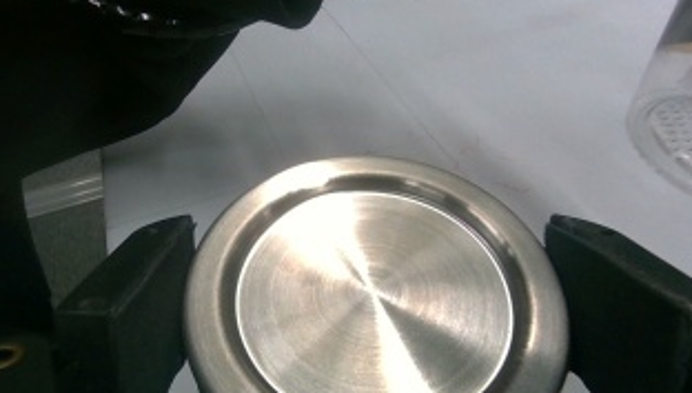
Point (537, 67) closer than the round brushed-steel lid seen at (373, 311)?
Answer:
No.
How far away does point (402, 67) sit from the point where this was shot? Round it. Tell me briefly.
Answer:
I'd estimate 0.36 metres.
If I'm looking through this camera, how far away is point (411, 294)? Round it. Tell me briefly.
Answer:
It's about 0.08 metres away.
